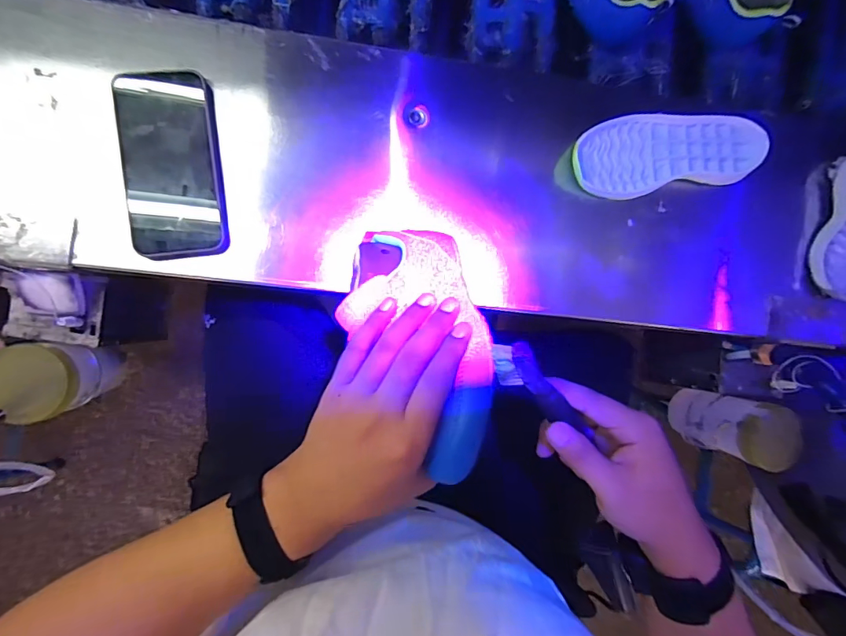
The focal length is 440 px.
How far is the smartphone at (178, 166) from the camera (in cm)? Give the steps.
Opposite edges: (160, 72), (181, 257)
Physical span across the view ≈ 16.6 cm
Span in the image = √((181 − 160)² + (257 − 72)²) = 186 px
Distance = focal length × physical span / span in the image = 440 × 16.6 / 186 = 39.3 cm
